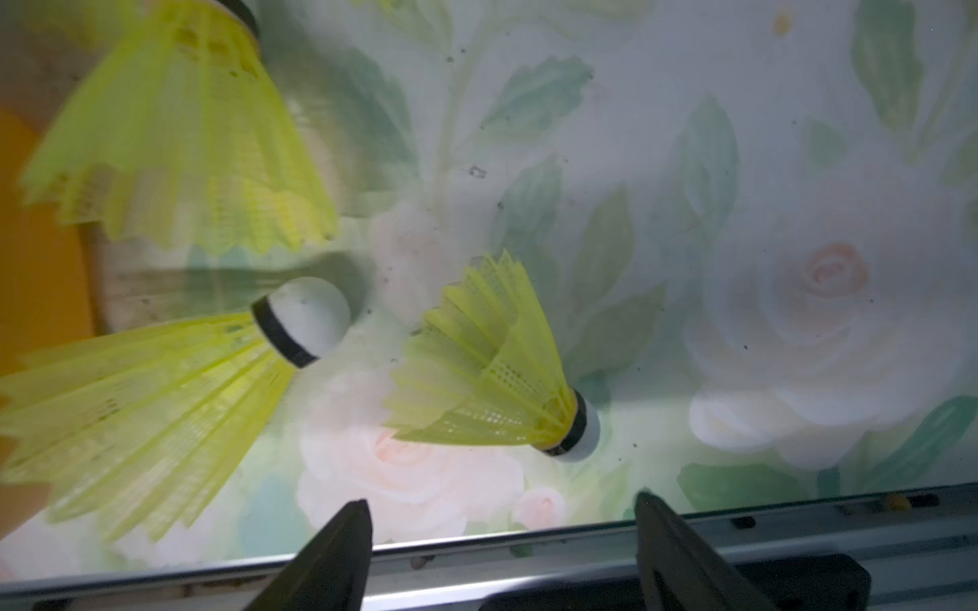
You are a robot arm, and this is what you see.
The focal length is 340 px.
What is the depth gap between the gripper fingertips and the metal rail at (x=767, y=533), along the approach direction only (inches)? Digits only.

1.8

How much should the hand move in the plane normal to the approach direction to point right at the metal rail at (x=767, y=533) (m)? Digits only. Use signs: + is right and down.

[0.137, 0.080]

